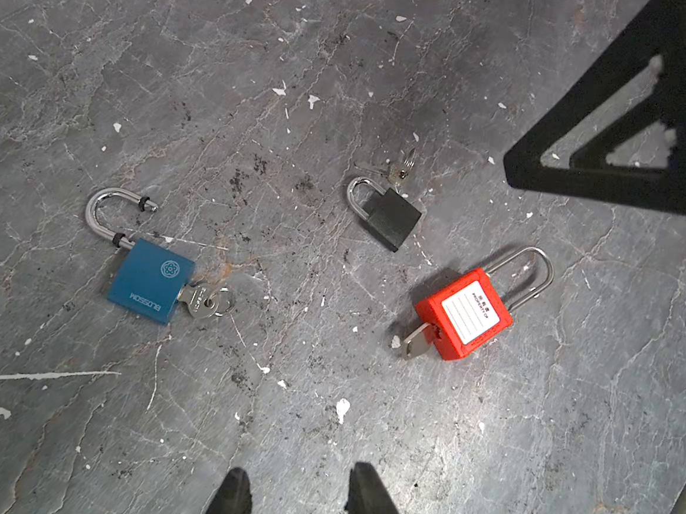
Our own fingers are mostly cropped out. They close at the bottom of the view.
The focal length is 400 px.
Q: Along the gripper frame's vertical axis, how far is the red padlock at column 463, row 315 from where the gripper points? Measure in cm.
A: down 4.5 centimeters
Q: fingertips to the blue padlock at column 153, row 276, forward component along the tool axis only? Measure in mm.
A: 134 millimeters
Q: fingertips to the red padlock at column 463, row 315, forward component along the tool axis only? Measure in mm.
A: 143 millimeters
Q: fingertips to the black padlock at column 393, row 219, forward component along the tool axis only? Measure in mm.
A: 186 millimeters
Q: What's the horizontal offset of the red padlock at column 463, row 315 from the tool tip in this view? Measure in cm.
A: right 10.3 centimeters
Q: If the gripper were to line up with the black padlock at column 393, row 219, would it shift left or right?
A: right
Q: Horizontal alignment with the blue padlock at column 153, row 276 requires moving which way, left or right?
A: left
